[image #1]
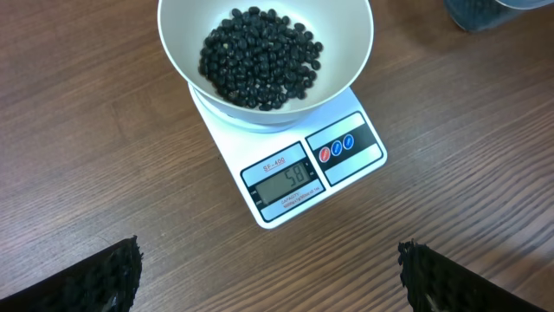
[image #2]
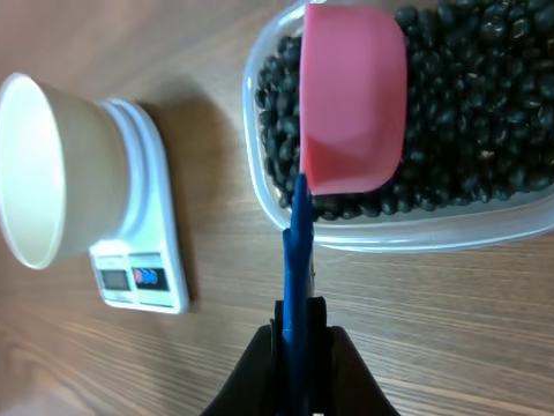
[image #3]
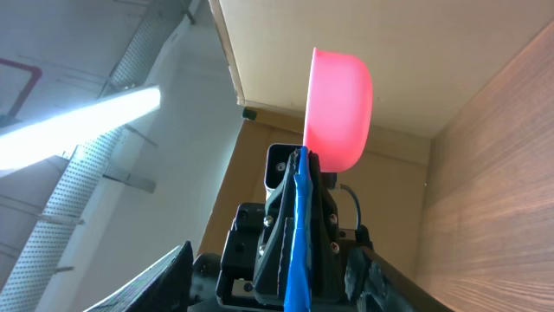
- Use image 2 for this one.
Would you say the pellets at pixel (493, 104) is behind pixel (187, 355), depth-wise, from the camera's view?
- No.
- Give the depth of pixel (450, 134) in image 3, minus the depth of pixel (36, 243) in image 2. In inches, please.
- 20.4 inches.
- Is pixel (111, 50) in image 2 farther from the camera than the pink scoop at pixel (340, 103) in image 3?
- Yes.
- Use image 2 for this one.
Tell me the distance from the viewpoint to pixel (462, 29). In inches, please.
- 6.2 inches.
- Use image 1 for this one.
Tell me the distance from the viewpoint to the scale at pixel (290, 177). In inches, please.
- 10.7 inches.
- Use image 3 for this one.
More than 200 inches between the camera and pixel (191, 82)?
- No.
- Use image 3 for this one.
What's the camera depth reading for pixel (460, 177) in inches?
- 30.0 inches.
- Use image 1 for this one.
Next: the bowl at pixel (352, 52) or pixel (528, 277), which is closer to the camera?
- The bowl at pixel (352, 52).
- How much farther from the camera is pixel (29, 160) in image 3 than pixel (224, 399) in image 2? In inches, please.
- 51.4 inches.
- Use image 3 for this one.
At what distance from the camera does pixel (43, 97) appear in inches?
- 70.0 inches.
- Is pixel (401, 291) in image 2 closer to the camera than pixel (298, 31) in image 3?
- Yes.
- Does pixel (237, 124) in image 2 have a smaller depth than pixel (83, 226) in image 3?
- Yes.
